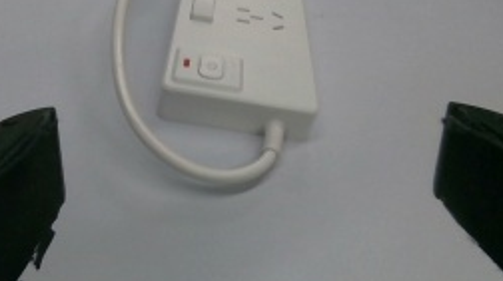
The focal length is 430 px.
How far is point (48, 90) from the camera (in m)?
0.246
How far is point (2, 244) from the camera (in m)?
0.069
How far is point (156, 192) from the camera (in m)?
0.211
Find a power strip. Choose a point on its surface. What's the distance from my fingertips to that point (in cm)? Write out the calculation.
Where the fingertips would meet: at (240, 128), depth ≈ 11.4 cm
Power strip: at (242, 24), depth ≈ 27.6 cm
Ahead = object depth − fingertip depth = 27.6 − 11.4 = 16.2 cm
Right of the fingertips ≈ 1.5 cm
Down from the fingertips ≈ -5.5 cm
Distance = √(ahead² + right² + down²) = √(16.2² + 1.5² + (-5.5)²) = 17.2 cm
